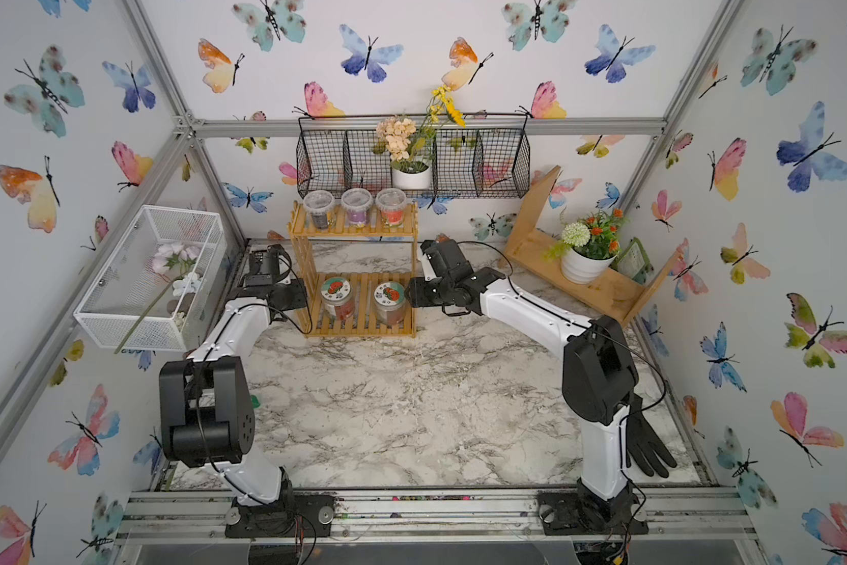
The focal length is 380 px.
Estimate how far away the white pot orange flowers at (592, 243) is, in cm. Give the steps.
Endpoints: (572, 223), (613, 263)
Actual size ~ 14.0 cm
Size in pixels = sqrt((613 - 572)**2 + (263 - 223)**2) = 57 px
Depth = focal length * actual size / size in pixels = 380 * 14.0 / 57 = 93.3 cm
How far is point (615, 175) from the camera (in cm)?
107.4
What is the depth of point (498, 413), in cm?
88.7
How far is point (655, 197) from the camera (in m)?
1.024
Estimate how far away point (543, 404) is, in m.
0.897
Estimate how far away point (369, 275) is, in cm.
112.1
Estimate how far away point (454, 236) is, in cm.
123.1
